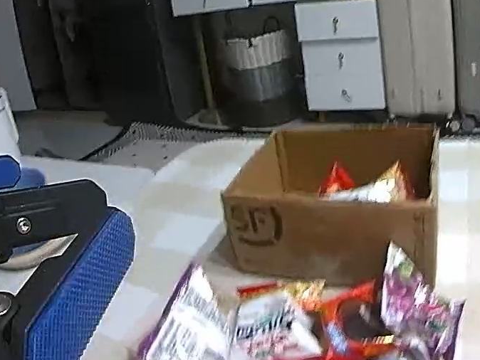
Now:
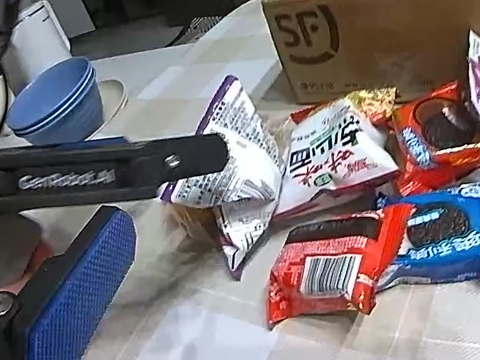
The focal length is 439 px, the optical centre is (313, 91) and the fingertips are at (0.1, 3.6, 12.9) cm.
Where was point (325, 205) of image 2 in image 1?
out of view
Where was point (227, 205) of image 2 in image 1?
out of view
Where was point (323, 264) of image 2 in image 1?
out of view
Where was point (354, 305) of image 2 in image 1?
out of view
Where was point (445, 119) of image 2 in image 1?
[361, 318]
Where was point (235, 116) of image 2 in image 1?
[197, 298]
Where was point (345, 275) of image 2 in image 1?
out of view
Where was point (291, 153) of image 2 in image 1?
[238, 326]
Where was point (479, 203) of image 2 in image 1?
out of view
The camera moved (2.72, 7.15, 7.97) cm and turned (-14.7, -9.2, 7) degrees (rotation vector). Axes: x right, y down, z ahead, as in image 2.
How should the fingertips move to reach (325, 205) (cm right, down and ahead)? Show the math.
Match in image 1: out of view, so can't triangulate
Depth by eye ≈ 27.8 cm
Right of the camera ≈ 0.8 cm
Down from the camera ≈ 7.4 cm
Offset = (right, down, depth) − fingertips = (0.8, 7.4, 27.8) − (0.1, 3.6, 12.9) = (0.7, 3.8, 14.9) cm
Is that point where the fingertips would close? no
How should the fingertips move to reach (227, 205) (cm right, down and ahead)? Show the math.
Match in image 1: out of view, so can't triangulate
Depth by eye ≈ 26.2 cm
Right of the camera ≈ -5.3 cm
Down from the camera ≈ 7.1 cm
Offset = (right, down, depth) − fingertips = (-5.3, 7.1, 26.2) − (0.1, 3.6, 12.9) = (-5.4, 3.5, 13.3) cm
Is that point where the fingertips would close? no
